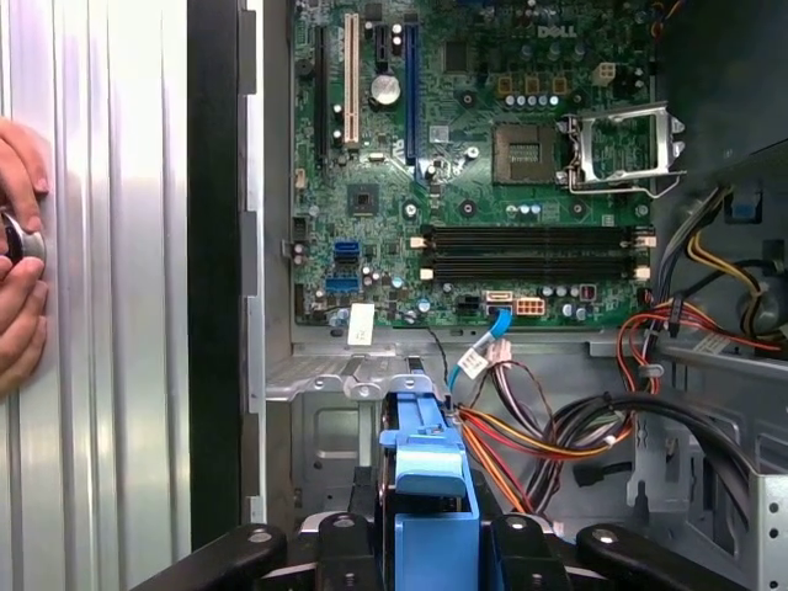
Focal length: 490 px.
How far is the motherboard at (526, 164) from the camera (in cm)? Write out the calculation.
Real size: about 24.1 cm
Edges: (293, 164), (664, 164)
Size in the image = 664 - 293 = 371 px
Depth = focal length * real size / size in the image = 490 * 24.1 / 371 = 31.8 cm
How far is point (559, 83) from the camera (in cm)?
32.3
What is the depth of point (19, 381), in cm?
34.6
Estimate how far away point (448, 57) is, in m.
0.330
